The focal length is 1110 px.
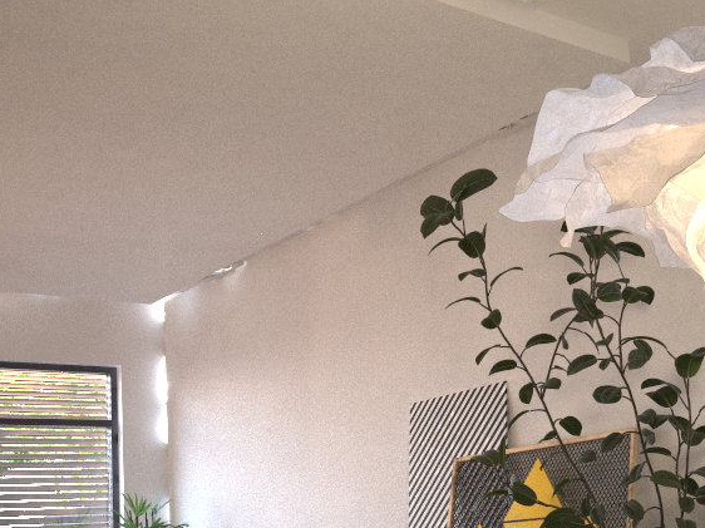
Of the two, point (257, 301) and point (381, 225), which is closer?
point (381, 225)

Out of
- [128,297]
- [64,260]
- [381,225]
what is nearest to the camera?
[381,225]

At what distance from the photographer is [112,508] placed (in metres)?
10.0

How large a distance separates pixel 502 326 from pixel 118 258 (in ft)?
11.2

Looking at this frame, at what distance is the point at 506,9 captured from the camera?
207 inches

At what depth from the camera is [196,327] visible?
10.1 m

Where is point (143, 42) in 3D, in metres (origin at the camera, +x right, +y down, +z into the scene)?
(-0.95, -1.01, 5.27)

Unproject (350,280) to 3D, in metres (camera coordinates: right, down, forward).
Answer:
(-0.01, 0.12, 8.15)

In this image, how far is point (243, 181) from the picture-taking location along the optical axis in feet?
23.5

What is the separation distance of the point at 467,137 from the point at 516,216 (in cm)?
428

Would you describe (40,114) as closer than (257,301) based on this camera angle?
Yes

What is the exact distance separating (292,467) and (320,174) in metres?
2.57

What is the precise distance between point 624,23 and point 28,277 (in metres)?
5.50

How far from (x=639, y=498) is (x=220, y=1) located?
10.6 ft

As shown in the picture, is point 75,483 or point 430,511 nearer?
point 430,511

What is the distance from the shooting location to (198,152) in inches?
262

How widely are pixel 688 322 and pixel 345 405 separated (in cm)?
312

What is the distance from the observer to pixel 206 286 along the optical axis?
10.0 metres

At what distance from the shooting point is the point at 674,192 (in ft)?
7.87

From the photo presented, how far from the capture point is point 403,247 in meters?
7.65

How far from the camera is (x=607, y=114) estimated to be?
2.23 meters

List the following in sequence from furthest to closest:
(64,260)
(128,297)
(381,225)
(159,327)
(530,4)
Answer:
(159,327) > (128,297) > (64,260) > (381,225) > (530,4)

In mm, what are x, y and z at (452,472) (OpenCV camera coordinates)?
(625, 1307, 6880)
